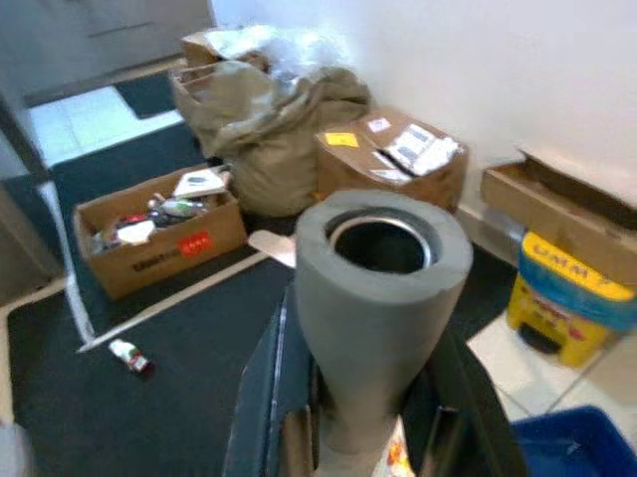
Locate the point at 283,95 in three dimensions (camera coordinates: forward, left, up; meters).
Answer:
(1.343, 0.115, 0.450)

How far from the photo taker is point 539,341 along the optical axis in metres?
1.021

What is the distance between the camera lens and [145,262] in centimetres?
124.2

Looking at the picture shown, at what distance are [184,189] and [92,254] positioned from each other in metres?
0.366

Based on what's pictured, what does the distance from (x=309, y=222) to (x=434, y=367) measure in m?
0.035

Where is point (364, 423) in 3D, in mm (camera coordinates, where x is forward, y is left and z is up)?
(83, -10, -39)

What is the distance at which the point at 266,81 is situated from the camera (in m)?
1.361

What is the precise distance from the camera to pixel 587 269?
2.817 ft

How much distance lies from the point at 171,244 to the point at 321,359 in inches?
49.95

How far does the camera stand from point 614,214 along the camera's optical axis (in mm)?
870

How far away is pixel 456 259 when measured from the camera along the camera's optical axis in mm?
66

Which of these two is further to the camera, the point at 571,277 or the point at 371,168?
the point at 371,168

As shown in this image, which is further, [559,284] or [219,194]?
[219,194]

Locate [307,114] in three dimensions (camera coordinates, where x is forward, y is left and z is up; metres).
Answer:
(1.298, 0.035, 0.374)

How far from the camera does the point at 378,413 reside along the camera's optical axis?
0.267 feet

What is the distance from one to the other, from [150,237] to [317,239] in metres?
1.242

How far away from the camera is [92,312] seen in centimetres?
124.0

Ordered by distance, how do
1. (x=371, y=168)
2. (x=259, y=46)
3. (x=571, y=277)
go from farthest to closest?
(x=259, y=46) > (x=371, y=168) > (x=571, y=277)

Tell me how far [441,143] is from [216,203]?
767mm

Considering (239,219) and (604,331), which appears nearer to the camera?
(604,331)

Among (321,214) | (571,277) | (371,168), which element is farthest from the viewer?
(371,168)

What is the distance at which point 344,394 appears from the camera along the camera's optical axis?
0.243 ft
